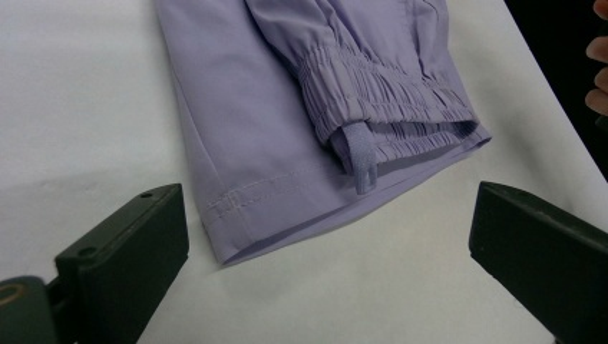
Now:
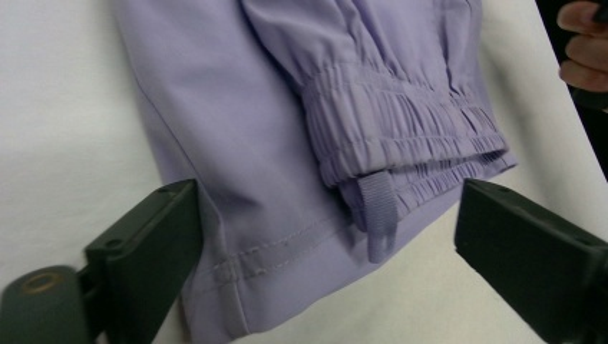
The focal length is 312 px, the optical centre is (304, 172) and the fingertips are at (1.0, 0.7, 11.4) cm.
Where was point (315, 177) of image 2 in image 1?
[312, 138]
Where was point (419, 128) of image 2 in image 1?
[391, 97]
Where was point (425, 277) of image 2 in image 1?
[414, 230]
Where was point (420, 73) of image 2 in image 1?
[394, 61]
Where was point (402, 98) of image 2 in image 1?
[376, 75]
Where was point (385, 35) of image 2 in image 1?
[359, 29]
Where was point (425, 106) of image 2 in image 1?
[397, 83]
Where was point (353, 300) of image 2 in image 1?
[349, 240]
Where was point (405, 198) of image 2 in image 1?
[384, 150]
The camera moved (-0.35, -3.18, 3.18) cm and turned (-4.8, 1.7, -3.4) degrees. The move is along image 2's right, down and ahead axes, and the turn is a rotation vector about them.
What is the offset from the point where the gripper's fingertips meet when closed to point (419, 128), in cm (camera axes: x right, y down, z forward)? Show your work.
In image 1: (391, 97)
Lens distortion: small
With the camera's turn undone = (391, 97) rotated by (4.8, -1.7, 3.4) degrees = (388, 75)
Disparity in y = 75 - 128 = -53 px
Pixels from centre = 75 - 172 = -97 px
Depth = (focal length * move down - pixels from centre * move ahead) / disparity = (312 * (-3.18) - (-97) * 3.18) / (-53) = (-992.16 - (-308.46)) / (-53) = -683.7 / (-53) = 12.9 cm
Right of the camera = (x - centre x) * depth / focal length = (419 - 304) * 12.9 / 312 = 4.8 cm
Down from the camera = (y - centre y) * depth / focal length = (128 - 172) * 12.9 / 312 = -1.8 cm
Offset = (right, down, depth) - fingertips = (4.8, -1.8, 12.9) - (1.0, 0.7, 11.4) = (3.8, -2.5, 1.5) cm
Between the fingers? no
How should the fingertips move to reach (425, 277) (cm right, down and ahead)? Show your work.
In image 1: (414, 230)
Lens distortion: small
With the camera's turn undone = (414, 230) rotated by (4.8, -1.7, 3.4) degrees = (400, 209)
Disparity in y = 209 - 277 = -68 px
Pixels from centre = 209 - 172 = 37 px
Depth = (focal length * move down - pixels from centre * move ahead) / disparity = (312 * (-3.18) - 37 * 3.18) / (-68) = (-992.16 - 117.66) / (-68) = -1109.82 / (-68) = 16.3 cm
Right of the camera = (x - centre x) * depth / focal length = (425 - 304) * 16.3 / 312 = 6.3 cm
Down from the camera = (y - centre y) * depth / focal length = (277 - 172) * 16.3 / 312 = 5.5 cm
Offset = (right, down, depth) - fingertips = (6.3, 5.5, 16.3) - (1.0, 0.7, 11.4) = (5.3, 4.8, 4.9) cm
Between the fingers? no
